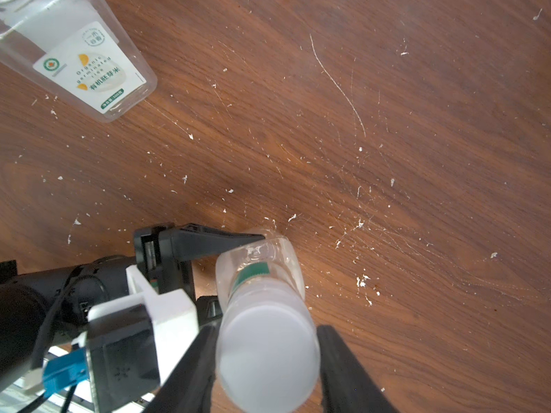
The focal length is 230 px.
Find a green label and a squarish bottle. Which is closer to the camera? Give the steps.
Green label: pixel (120, 91), depth ≈ 25.0 cm
Squarish bottle: pixel (267, 350), depth ≈ 8.2 cm
Depths: 8.2 < 25.0
Closer: squarish bottle
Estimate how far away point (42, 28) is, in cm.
16.1
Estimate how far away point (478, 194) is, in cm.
31.7
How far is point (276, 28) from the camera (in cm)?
30.8
